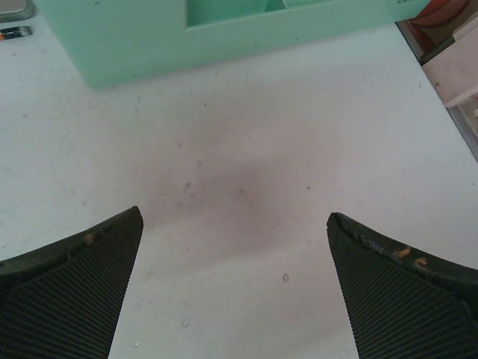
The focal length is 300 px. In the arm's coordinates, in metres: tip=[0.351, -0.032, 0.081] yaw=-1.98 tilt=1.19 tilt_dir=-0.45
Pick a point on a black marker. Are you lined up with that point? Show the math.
Black marker: pixel (19, 31)
Where the gripper would land if lowered straight down: (224, 236)
Offset right in the image ≈ -0.173 m
Offset up in the image ≈ 0.157 m
Image right, in the arm's axes = (cos(yaw), sin(yaw)) = (cos(-1.98), sin(-1.98)) = (-0.398, -0.917)
Image up, in the arm's axes = (-sin(yaw), cos(yaw)) = (0.917, -0.398)
Move = offset right × image right + offset up × image up = -0.173 × (-0.398, -0.917) + 0.157 × (0.917, -0.398) = (0.213, 0.096) m
Target = tip + move = (0.351, -0.032) + (0.213, 0.096) = (0.564, 0.064) m
Length of the move = √(0.213² + 0.096²) = 0.234 m
Lined up (within 0.02 m)? 0.234 ≥ 0.02, so no
